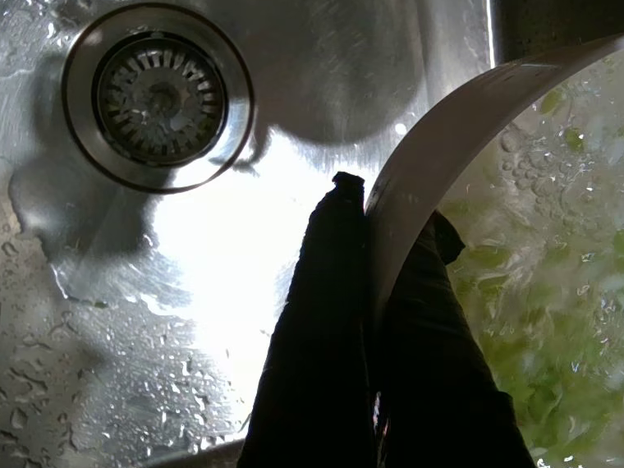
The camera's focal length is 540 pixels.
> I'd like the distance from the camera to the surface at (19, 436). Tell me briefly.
Approximately 39.0 centimeters.
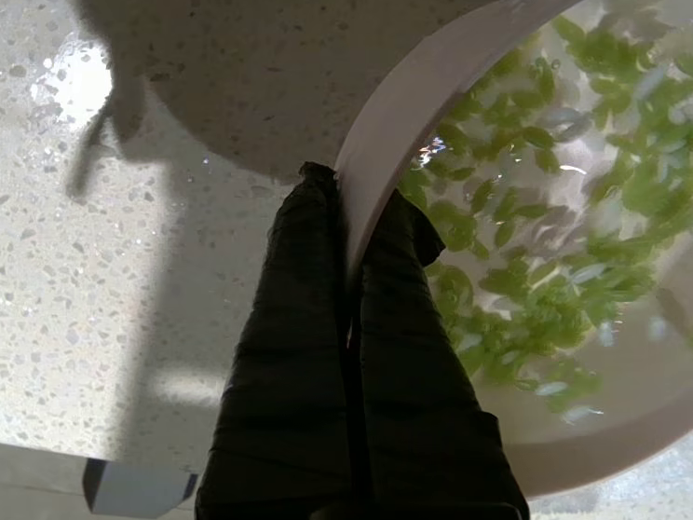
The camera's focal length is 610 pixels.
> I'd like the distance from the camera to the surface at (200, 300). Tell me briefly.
Approximately 23.4 centimeters.
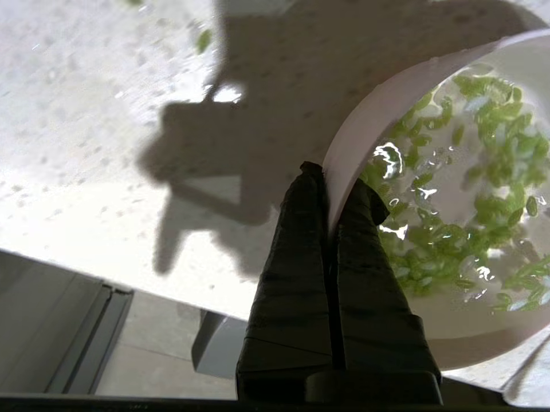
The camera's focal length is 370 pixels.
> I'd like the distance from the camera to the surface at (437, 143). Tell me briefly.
Approximately 14.4 centimeters.
